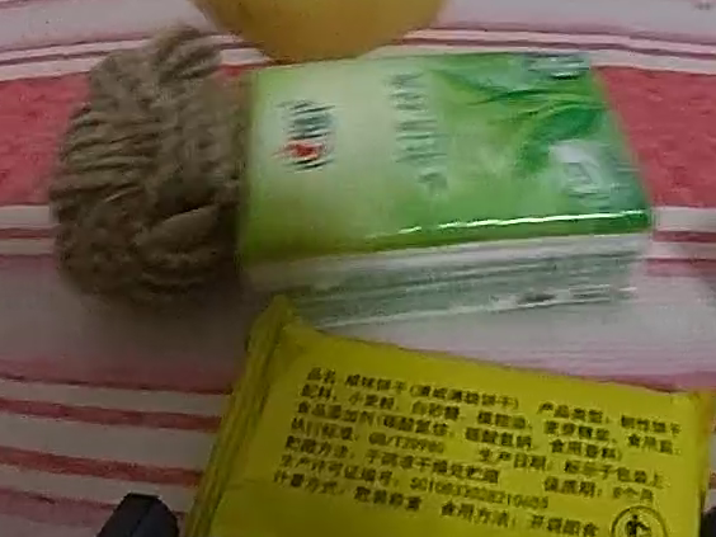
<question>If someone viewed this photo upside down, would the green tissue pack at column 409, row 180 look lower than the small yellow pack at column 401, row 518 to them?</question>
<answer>yes</answer>
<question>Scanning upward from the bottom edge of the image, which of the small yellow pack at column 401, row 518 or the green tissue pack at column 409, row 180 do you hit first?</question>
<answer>the small yellow pack</answer>
